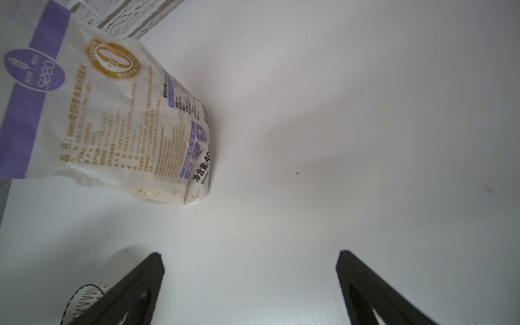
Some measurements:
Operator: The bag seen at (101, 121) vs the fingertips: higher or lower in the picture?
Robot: higher
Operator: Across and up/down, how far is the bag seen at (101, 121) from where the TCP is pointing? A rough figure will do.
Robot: 13 centimeters left; 5 centimeters up
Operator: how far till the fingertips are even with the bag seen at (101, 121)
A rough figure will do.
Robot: 9 centimeters
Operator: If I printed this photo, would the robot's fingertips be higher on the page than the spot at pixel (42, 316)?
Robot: yes
